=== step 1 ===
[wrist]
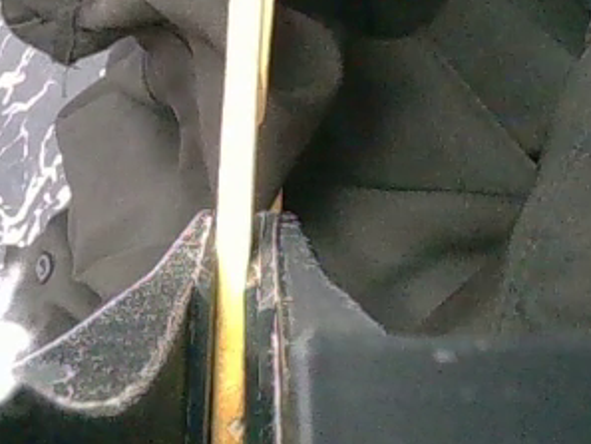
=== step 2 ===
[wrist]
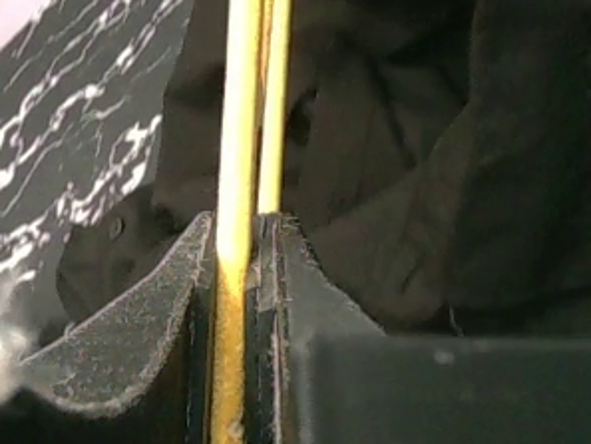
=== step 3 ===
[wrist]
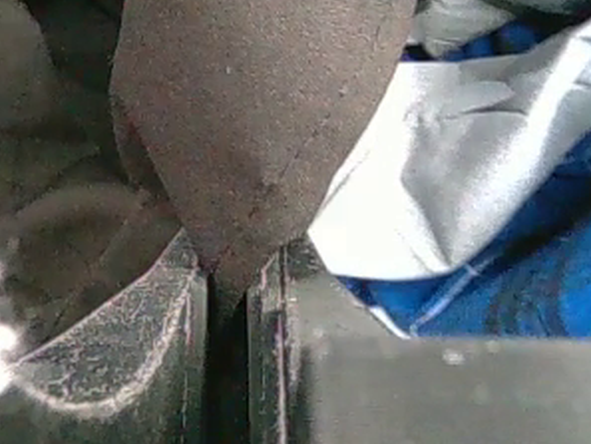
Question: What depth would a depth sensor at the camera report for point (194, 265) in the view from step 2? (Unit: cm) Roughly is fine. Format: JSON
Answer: {"result_cm": 11}

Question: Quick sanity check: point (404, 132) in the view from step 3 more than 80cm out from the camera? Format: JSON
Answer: {"result": false}

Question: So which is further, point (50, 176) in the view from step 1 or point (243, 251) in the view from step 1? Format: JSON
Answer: {"result": "point (50, 176) in the view from step 1"}

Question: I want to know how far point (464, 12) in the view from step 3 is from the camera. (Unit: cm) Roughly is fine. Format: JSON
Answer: {"result_cm": 38}

